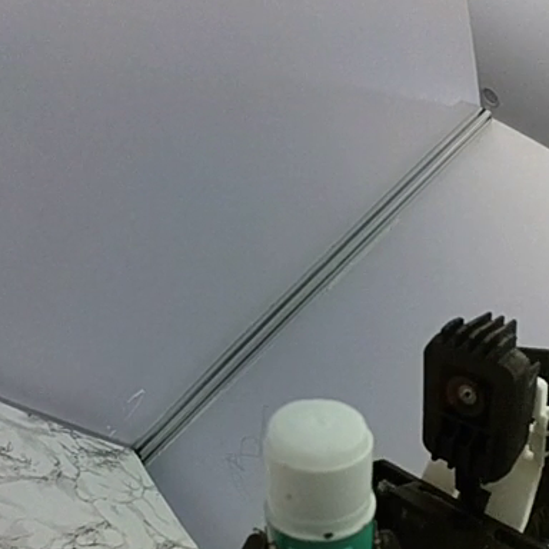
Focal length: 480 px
measured depth of the white cap (centimeters): 7.2
the white cap breadth (centimeters): 1.6
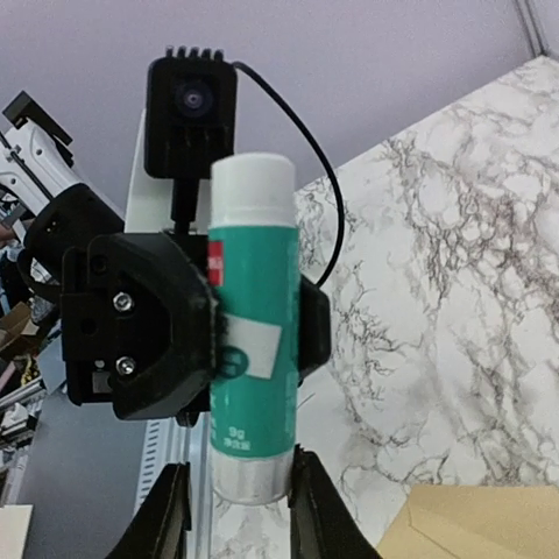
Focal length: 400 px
measured depth of the green glue stick (centimeters): 7.7
the green glue stick breadth (centimeters): 1.5
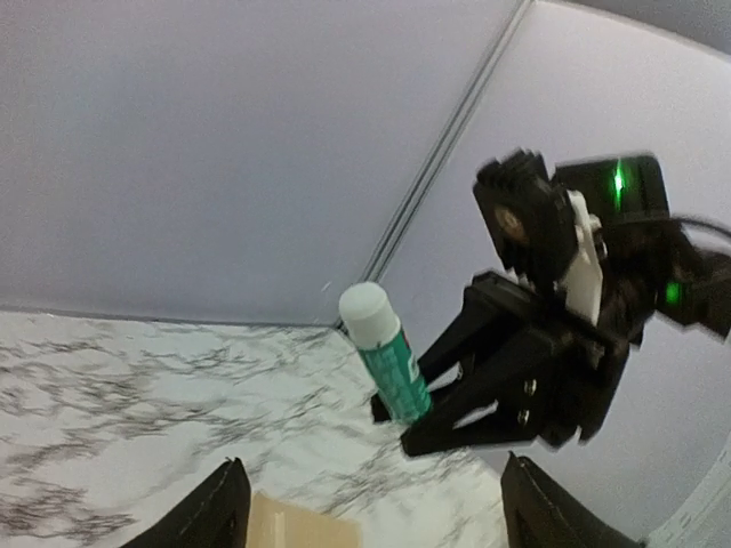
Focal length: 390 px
measured depth of the green glue stick (centimeters): 13.3
